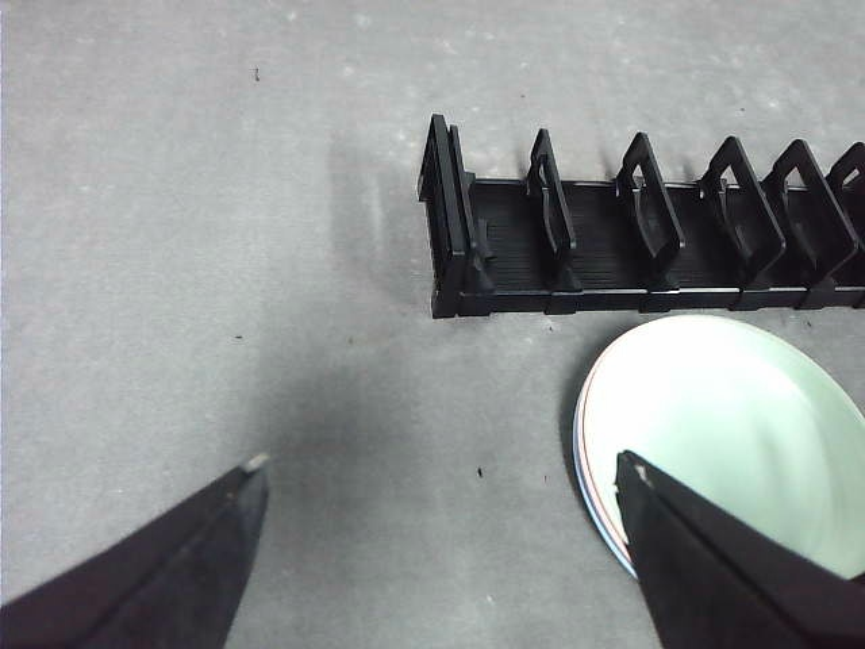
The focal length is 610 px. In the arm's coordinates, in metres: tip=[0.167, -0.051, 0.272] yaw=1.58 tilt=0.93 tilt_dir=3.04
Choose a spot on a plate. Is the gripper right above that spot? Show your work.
Plate: pixel (707, 395)
Going straight down, the gripper lands at: (373, 628)
Error right in the image: about 0.223 m
Error up in the image: about 0.149 m
Image right, in the arm's axes = (cos(yaw), sin(yaw)) = (cos(1.58), sin(1.58)) = (-0.009, 1.000)
Image up, in the arm's axes = (-sin(yaw), cos(yaw)) = (-1.000, -0.009)
Move = error right * image right + error up * image up = 0.223 * (-0.009, 1.000) + 0.149 * (-1.000, -0.009) = (-0.151, 0.222) m
Goal = tip + move = (0.167, -0.051) + (-0.151, 0.222) = (0.016, 0.171) m
Length of the move = sqrt((-0.151)^2 + 0.222^2) = 0.268 m
Lined up (within 0.02 m)? 0.268 >= 0.02, so no
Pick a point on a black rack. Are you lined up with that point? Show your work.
Black rack: pixel (548, 244)
Going straight down, the gripper lands at: (373, 628)
Error right in the image: about 0.111 m
Error up in the image: about 0.253 m
Image right, in the arm's axes = (cos(yaw), sin(yaw)) = (cos(1.58), sin(1.58)) = (-0.009, 1.000)
Image up, in the arm's axes = (-sin(yaw), cos(yaw)) = (-1.000, -0.009)
Move = error right * image right + error up * image up = 0.111 * (-0.009, 1.000) + 0.253 * (-1.000, -0.009) = (-0.254, 0.109) m
Goal = tip + move = (0.167, -0.051) + (-0.254, 0.109) = (-0.087, 0.058) m
Length of the move = sqrt((-0.254)^2 + 0.109^2) = 0.276 m
Lined up (within 0.02 m)? 0.276 >= 0.02, so no
